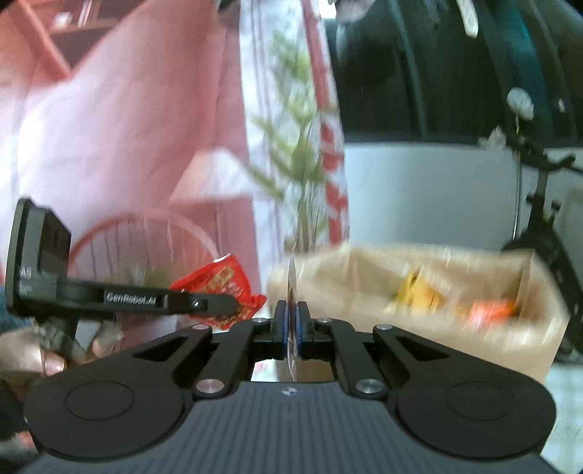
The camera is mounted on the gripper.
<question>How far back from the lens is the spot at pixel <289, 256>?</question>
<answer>about 31.3 in</answer>
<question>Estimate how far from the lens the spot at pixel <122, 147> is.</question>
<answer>about 18.5 in</answer>
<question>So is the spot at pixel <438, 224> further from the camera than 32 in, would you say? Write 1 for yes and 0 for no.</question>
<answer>1</answer>
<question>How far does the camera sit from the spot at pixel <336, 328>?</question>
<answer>about 3.8 in</answer>
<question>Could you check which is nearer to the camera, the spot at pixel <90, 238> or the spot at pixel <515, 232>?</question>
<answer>the spot at pixel <90, 238></answer>
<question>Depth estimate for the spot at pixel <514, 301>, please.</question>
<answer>about 10.0 in</answer>
